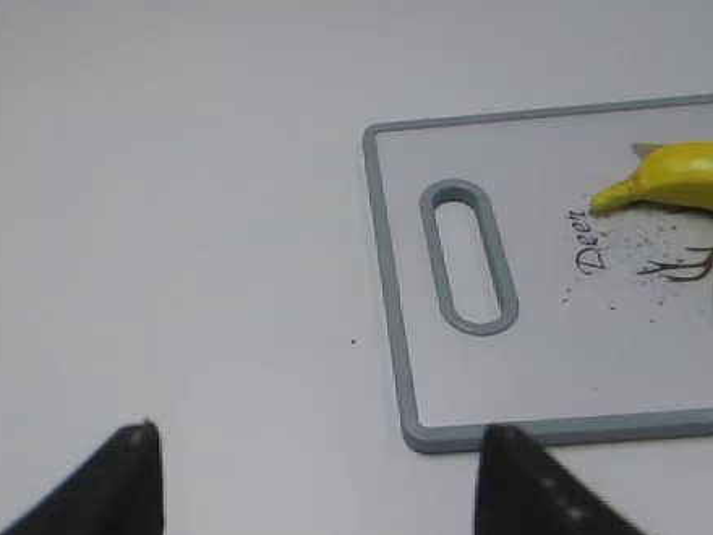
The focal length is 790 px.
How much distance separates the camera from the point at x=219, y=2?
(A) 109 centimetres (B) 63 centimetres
B
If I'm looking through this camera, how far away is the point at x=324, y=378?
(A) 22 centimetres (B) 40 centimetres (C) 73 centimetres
B
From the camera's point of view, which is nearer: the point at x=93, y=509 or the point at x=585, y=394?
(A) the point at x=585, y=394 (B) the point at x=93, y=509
B
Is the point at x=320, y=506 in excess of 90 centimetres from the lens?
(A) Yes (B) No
B
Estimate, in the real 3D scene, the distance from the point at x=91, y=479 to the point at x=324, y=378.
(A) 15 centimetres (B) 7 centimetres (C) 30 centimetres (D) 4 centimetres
C
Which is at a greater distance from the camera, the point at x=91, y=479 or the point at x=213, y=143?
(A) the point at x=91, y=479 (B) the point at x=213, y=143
B
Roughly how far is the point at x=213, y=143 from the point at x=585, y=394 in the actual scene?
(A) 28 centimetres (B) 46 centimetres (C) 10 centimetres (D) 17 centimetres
A
